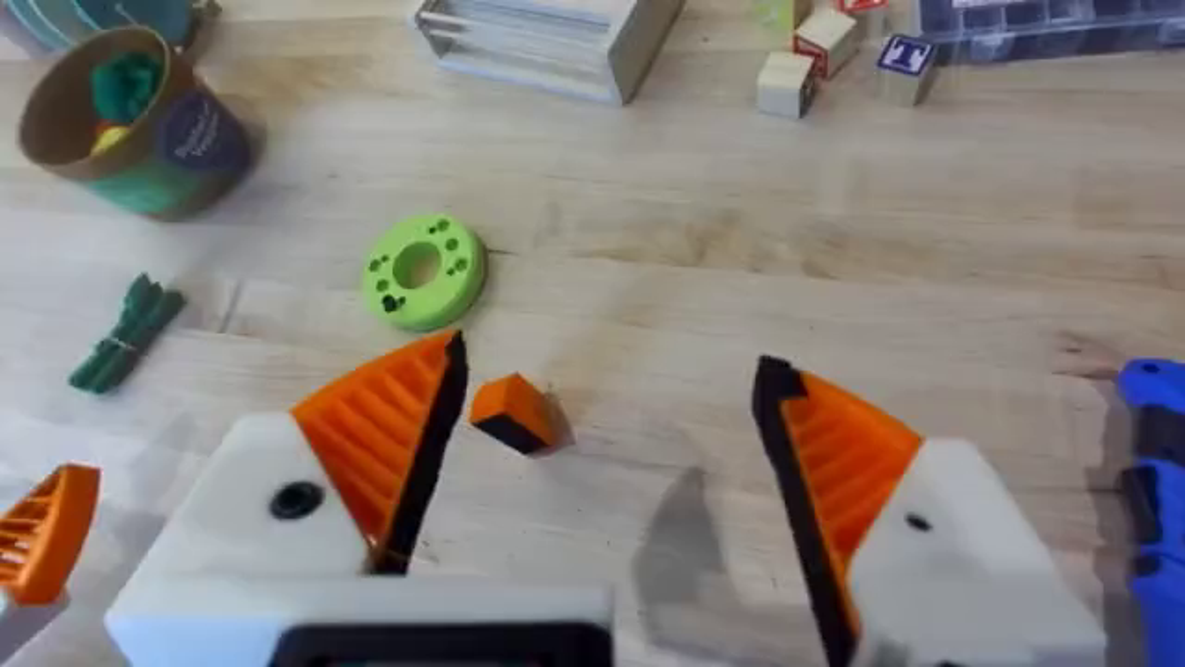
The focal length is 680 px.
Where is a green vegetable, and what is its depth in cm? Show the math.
Pixel: (126, 334)
Edge pixels: (93, 393), (163, 286)
Size in pixels = √((163 − 93)² + (393 − 286)²) = 128 px
True size ≈ 9.5 cm
Depth = focal length × true size / size in pixels = 680 × 9.5 / 128 = 50.5 cm
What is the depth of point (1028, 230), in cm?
40.0
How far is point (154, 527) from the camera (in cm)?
47.6
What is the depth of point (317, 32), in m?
0.64
